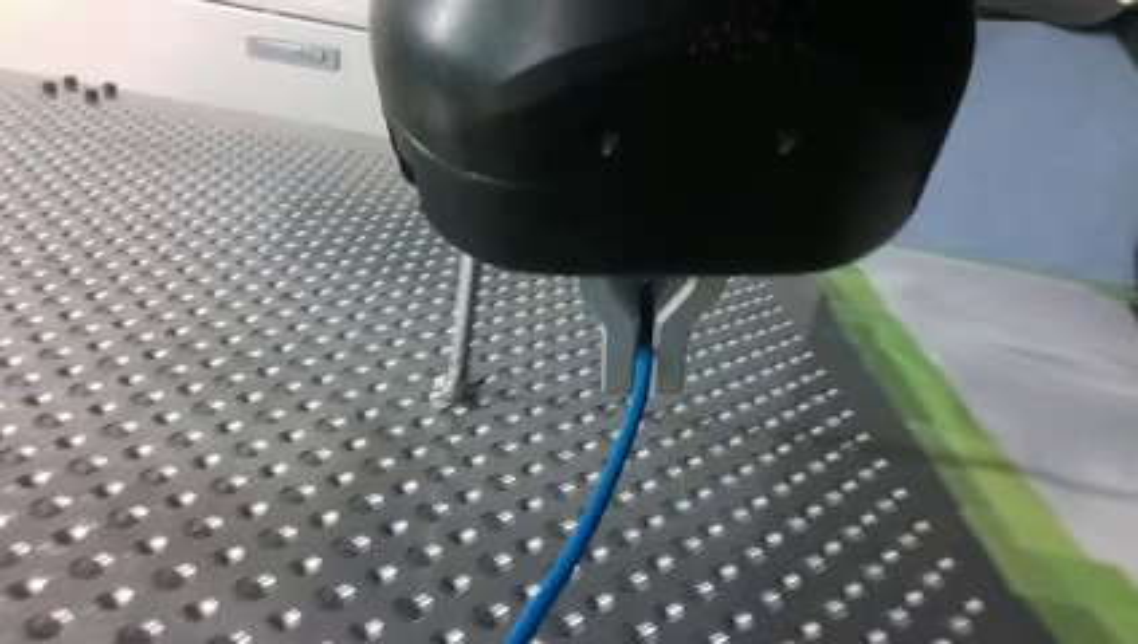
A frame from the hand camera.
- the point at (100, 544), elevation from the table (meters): 0.000
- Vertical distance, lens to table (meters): 0.156
